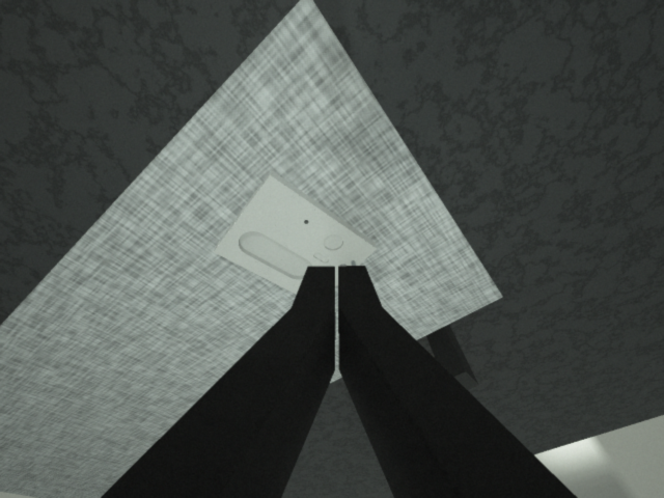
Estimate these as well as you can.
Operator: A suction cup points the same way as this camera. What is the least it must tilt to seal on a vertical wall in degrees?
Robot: 53
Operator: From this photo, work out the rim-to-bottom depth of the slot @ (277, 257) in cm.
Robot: 1.0
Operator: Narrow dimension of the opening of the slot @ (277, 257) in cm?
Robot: 5.1
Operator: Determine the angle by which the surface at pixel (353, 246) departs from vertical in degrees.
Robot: 90
